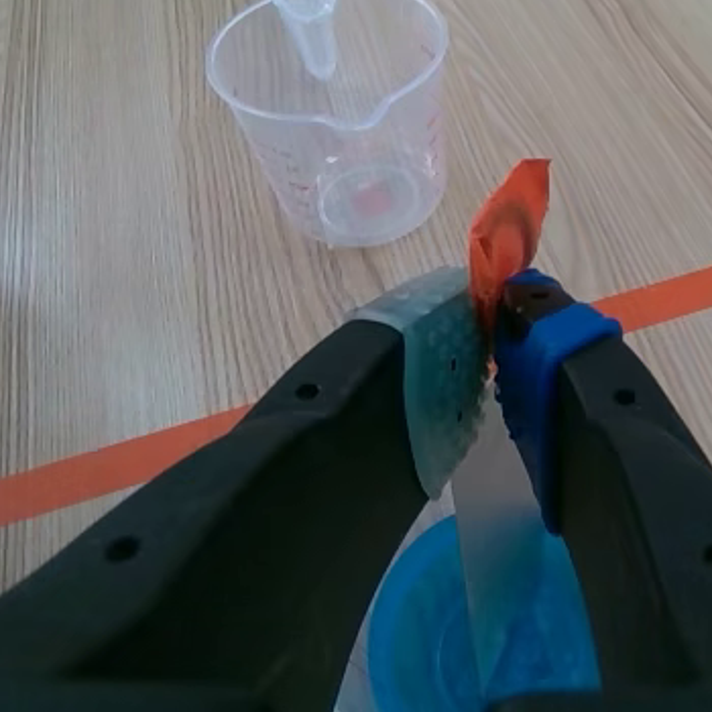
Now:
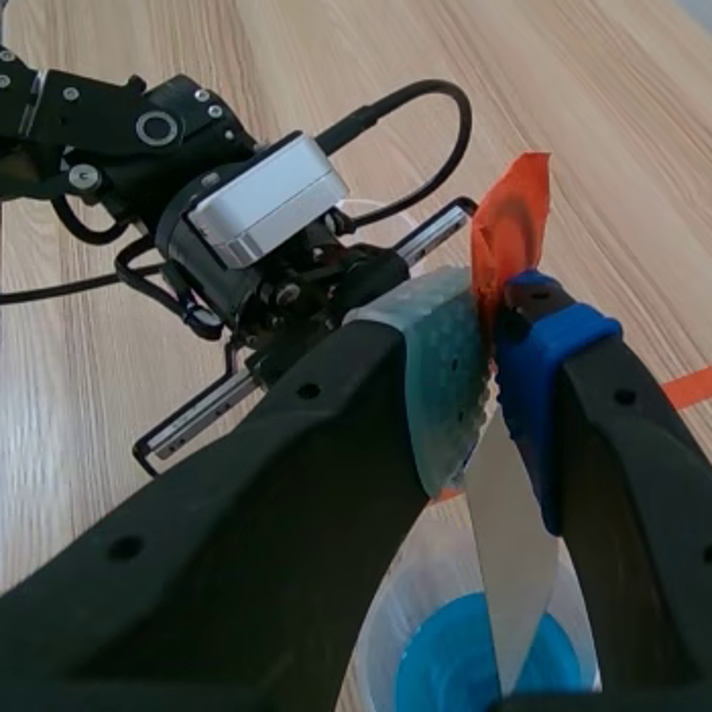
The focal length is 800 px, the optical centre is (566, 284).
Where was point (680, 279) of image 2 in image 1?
out of view
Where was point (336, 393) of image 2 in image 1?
on the gripper
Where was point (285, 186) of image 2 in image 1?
out of view
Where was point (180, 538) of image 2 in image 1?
on the gripper
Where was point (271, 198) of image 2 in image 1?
out of view
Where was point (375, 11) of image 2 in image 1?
out of view
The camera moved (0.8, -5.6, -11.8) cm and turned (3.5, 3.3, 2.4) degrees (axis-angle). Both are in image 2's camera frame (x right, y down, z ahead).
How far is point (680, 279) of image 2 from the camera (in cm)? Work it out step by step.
Match in image 1: out of view, so can't triangulate
Depth ≈ 53.7 cm
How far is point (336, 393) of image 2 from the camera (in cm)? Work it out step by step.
Match in image 1: it moves with the camera, so can't triangulate
Depth ≈ 8.7 cm
